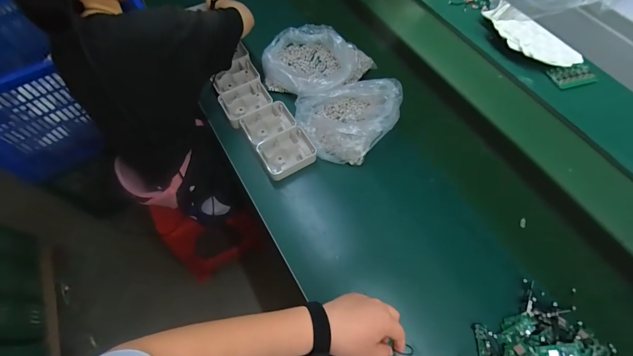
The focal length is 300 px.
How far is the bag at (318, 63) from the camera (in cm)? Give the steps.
Edges: (264, 79), (375, 65)
Actual size: about 32.0 cm
Apparent size = sqrt((375 - 264)^2 + (79 - 65)^2) = 112 px
Distance = focal length * actual size / apparent size = 300 * 32.0 / 112 = 85.7 cm
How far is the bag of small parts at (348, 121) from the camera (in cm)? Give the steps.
Edges: (294, 117), (399, 117)
Actual size: about 26.9 cm
Apparent size = 399 - 294 = 105 px
Distance = focal length * actual size / apparent size = 300 * 26.9 / 105 = 76.9 cm
